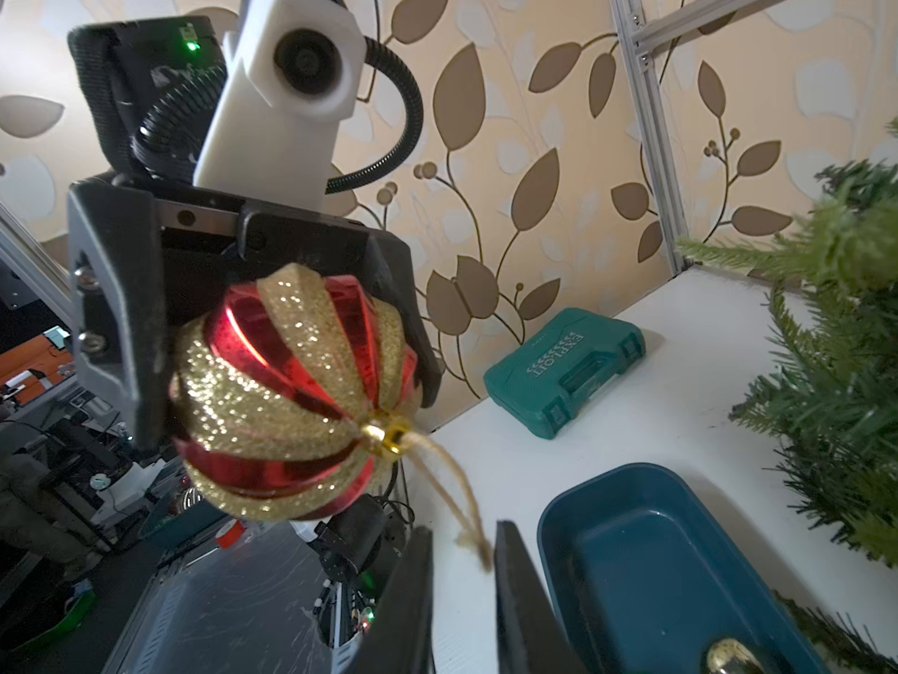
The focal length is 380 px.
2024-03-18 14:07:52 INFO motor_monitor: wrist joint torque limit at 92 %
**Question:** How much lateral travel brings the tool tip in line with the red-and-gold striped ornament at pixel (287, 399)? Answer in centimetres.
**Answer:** left by 4.1 centimetres

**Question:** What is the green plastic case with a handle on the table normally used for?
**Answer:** Storing and carrying tools

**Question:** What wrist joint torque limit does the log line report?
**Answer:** 92 %

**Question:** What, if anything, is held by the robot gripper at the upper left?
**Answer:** A red and gold striped bauble

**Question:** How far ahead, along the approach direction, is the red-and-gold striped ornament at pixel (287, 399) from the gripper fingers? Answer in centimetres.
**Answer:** 1.3 centimetres

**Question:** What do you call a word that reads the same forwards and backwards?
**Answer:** A palindrome

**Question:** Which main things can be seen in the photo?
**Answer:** A shiny bauble, robot grippers, a green case, a blue bin, evergreen branches and leaf-patterned wallpaper.

